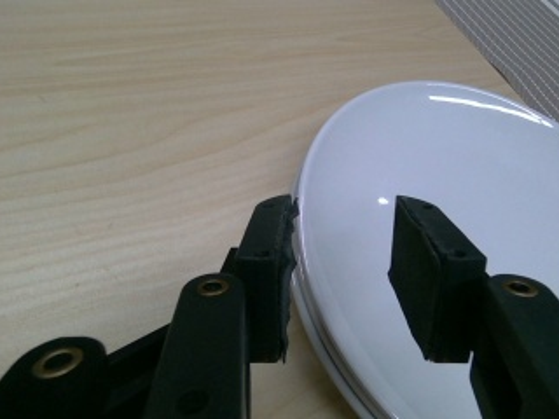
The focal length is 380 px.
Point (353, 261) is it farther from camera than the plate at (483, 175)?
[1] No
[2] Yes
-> [1] No
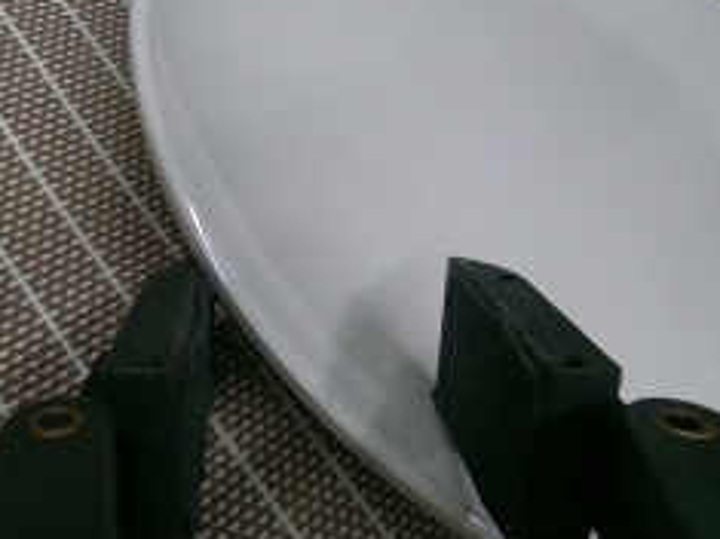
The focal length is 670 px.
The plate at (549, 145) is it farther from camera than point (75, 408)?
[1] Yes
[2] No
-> [1] Yes
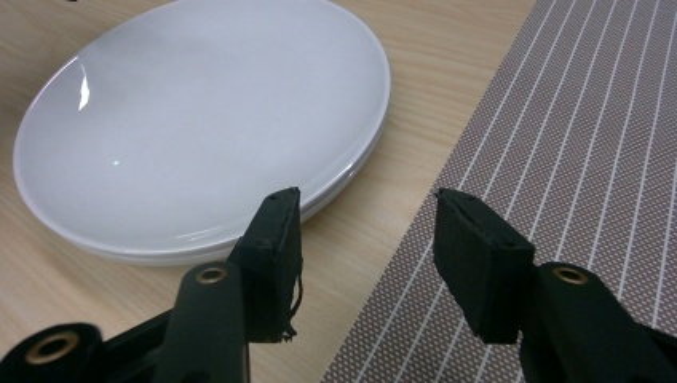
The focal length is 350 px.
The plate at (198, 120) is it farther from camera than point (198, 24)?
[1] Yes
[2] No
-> [2] No
